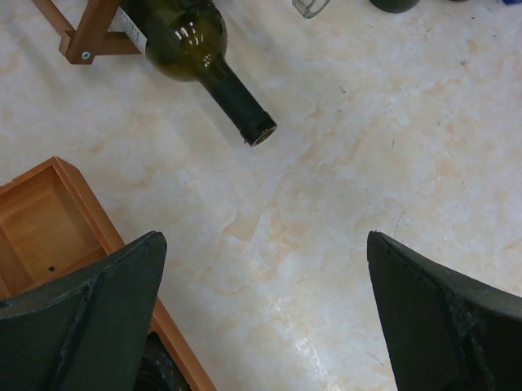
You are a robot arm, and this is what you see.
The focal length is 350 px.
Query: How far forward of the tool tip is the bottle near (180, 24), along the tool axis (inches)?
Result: 8.0
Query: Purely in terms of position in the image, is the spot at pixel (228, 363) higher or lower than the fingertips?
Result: lower
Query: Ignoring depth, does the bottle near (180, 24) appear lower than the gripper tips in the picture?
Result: no
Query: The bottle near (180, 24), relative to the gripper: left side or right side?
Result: left
